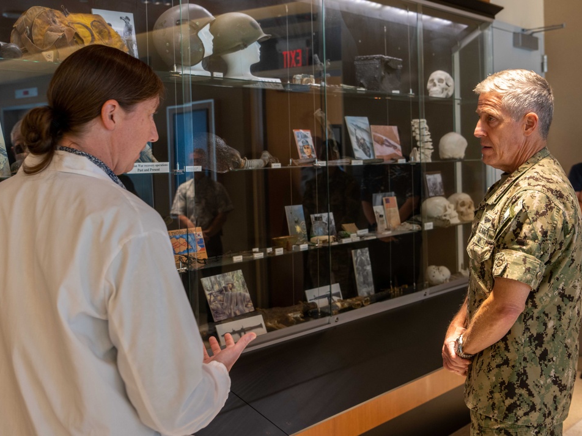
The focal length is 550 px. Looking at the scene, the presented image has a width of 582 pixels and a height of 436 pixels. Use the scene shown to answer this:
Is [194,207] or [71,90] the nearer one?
[71,90]

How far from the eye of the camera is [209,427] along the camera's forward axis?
201 cm

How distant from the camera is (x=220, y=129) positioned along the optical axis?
2763mm

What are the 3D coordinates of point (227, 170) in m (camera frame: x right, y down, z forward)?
(-0.32, -0.24, 2.72)

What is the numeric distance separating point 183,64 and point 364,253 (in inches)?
68.0

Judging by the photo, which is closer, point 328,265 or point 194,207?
point 194,207

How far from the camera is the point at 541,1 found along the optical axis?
4505 mm

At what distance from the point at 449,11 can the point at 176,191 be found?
233cm

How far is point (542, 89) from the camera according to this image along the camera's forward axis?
1.60 m

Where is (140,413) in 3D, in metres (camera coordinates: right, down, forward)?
(-0.28, 0.36, 1.01)

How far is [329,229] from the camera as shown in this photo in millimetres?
3189

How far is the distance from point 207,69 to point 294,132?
0.66 m

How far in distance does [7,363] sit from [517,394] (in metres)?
1.30

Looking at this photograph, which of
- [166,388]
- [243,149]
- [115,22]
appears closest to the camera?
[166,388]

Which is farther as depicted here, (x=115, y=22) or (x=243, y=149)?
(x=243, y=149)

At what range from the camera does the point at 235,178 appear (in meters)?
2.83

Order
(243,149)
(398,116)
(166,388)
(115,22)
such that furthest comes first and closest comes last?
1. (398,116)
2. (243,149)
3. (115,22)
4. (166,388)

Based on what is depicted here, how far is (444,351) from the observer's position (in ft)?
5.77

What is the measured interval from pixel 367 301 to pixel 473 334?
178 centimetres

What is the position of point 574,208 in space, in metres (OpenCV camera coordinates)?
(0.79, -0.03, 1.53)

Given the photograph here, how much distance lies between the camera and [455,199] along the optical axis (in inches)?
154

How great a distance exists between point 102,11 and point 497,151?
168 cm

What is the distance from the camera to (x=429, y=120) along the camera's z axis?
3747 mm
